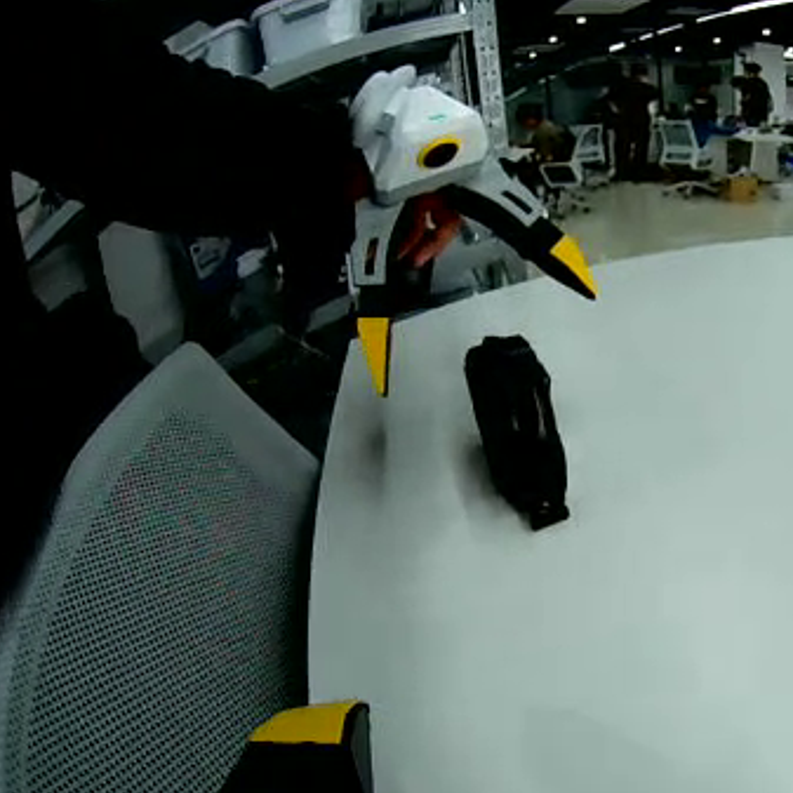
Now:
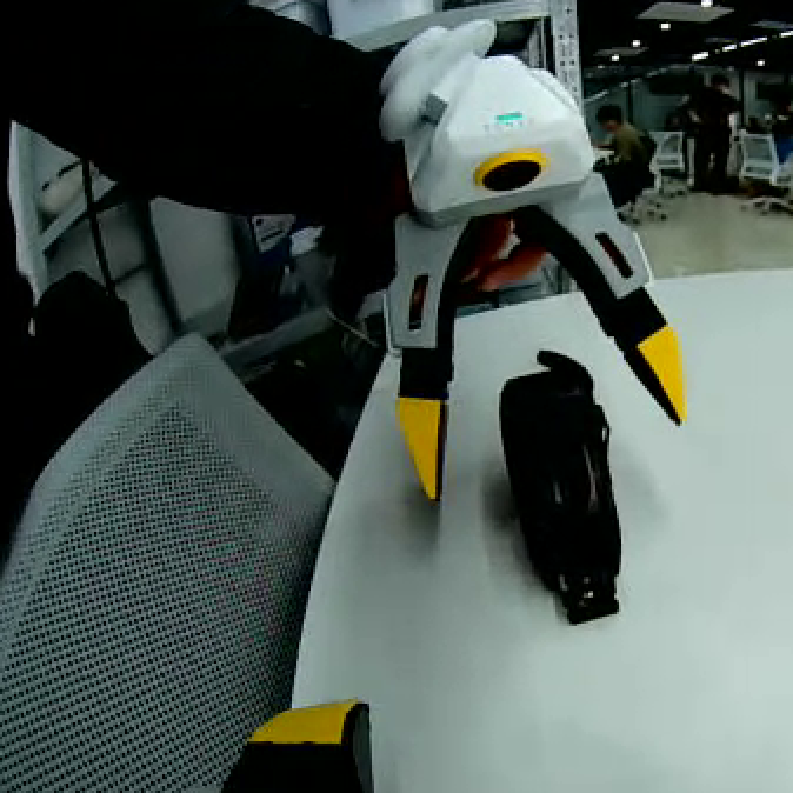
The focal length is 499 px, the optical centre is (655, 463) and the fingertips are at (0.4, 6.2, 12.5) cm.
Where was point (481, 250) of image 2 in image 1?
[410, 232]
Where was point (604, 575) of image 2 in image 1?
[555, 492]
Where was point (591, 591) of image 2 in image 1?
[547, 502]
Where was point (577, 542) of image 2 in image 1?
[530, 465]
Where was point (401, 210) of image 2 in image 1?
[361, 196]
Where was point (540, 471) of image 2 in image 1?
[500, 408]
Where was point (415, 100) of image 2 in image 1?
[374, 118]
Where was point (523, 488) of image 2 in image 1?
[486, 422]
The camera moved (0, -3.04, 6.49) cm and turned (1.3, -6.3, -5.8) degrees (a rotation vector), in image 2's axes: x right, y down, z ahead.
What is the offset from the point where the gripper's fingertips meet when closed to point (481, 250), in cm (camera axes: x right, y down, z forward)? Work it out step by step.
Match in image 1: (410, 232)
Lens distortion: too large to triangulate
Depth ≈ 22.6 cm
Right of the camera ≈ -8.8 cm
Down from the camera ≈ -10.8 cm
Offset = (right, down, depth) - fingertips = (-8.8, -10.8, 22.6) - (0.4, 6.2, 12.5) = (-9.2, -17.0, 10.1) cm
If I closed now, would that point be between the fingertips? no
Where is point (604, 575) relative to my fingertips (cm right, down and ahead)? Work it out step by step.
Match in image 1: (555, 492)
Lens distortion: small
With the camera's turn undone = (555, 492) rotated by (-1.3, 6.3, 5.8) degrees = (608, 495)
Shift in y = 495 - 575 = -80 px
Pixels from centre = 495 - 463 = 32 px
Depth = (focal length * move down - pixels from centre * move ahead) / shift = (499 * (-3.04) - 32 * 6.49) / (-80) = (-1516.96 - 207.68) / (-80) = -1724.64 / (-80) = 21.6 cm
Right of the camera = (x - centre x) * depth / focal length = (604 - 655) * 21.6 / 499 = -2.2 cm
Down from the camera = (y - centre y) * depth / focal length = (575 - 463) * 21.6 / 499 = 4.8 cm
Offset = (right, down, depth) - fingertips = (-2.2, 4.8, 21.6) - (0.4, 6.2, 12.5) = (-2.6, -1.4, 9.1) cm
If I closed now, would that point be between the fingertips? no
